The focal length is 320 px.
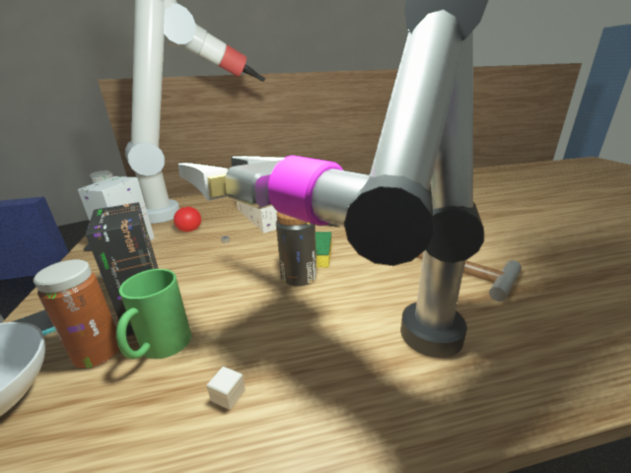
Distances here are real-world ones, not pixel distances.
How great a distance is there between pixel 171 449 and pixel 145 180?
696mm

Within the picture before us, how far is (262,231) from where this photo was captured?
0.813 m

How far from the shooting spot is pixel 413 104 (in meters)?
0.267

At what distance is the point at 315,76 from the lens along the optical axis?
119.0 cm

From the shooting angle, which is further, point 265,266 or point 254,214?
point 254,214

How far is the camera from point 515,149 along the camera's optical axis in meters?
1.510

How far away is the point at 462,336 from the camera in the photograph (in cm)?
43.3

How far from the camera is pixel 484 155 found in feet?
4.883

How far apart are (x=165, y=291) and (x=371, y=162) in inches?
44.27

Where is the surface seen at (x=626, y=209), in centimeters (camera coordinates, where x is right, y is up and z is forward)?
(84.0, 7.3, 87.1)

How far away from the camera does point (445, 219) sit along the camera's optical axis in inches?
14.09

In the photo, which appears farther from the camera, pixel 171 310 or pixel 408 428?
pixel 171 310

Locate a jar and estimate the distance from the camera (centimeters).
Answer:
[78,311], 40.4 centimeters

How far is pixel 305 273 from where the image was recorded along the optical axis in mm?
585

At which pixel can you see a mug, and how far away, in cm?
[154,315], 42.4 cm

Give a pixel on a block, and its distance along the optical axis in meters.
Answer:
[226,387], 0.374 meters

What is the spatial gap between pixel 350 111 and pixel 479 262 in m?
0.847

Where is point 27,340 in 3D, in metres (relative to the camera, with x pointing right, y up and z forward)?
(-0.397, -0.143, 0.444)

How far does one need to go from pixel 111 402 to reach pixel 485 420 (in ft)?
1.448
